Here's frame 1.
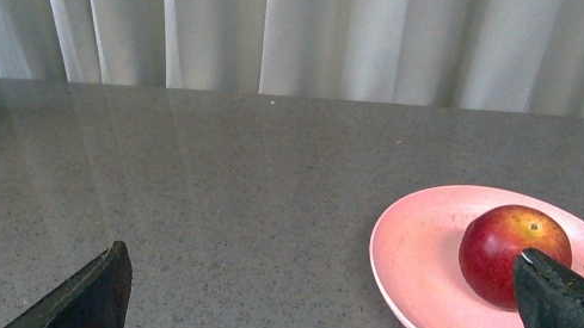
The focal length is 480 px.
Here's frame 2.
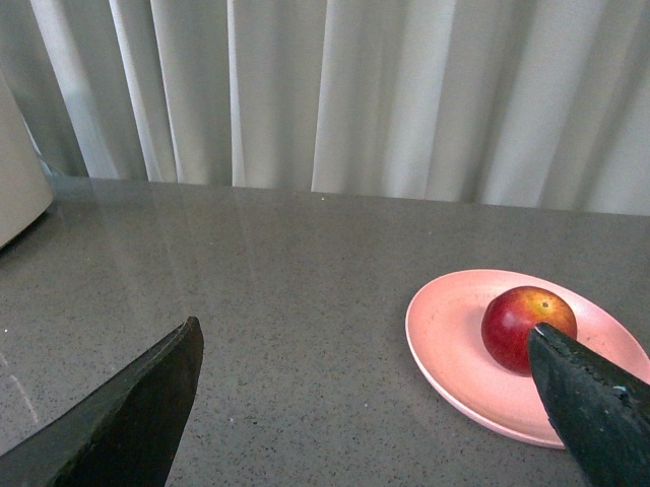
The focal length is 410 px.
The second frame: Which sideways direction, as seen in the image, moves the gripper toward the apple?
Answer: Right
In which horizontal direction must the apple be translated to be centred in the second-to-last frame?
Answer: Left
